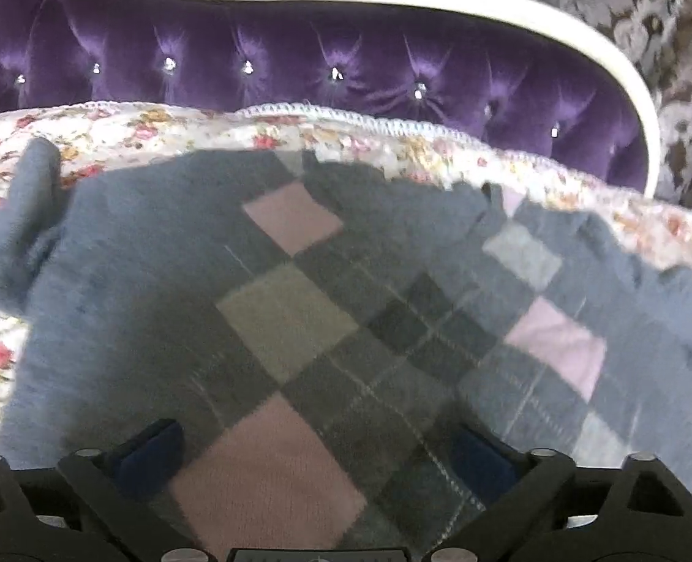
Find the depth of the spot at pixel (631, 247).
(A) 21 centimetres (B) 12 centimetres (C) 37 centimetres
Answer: C
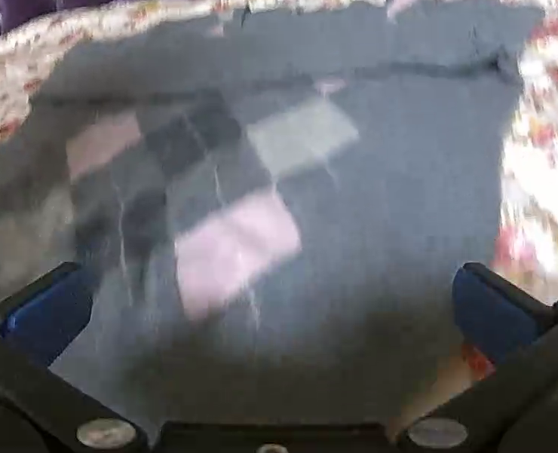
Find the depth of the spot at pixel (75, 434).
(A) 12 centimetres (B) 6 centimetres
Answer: B
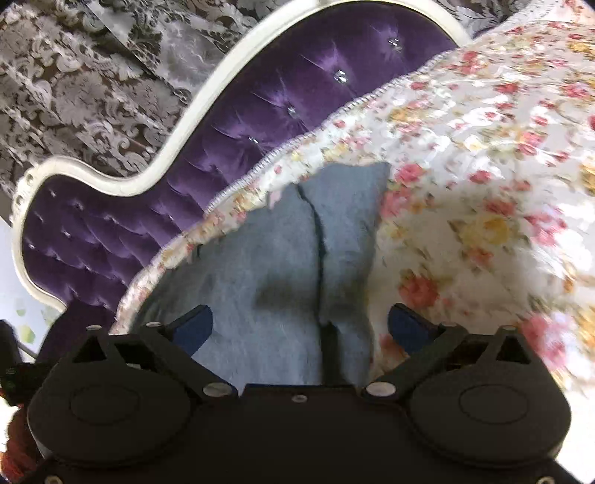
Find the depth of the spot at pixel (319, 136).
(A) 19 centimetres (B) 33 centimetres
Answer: B
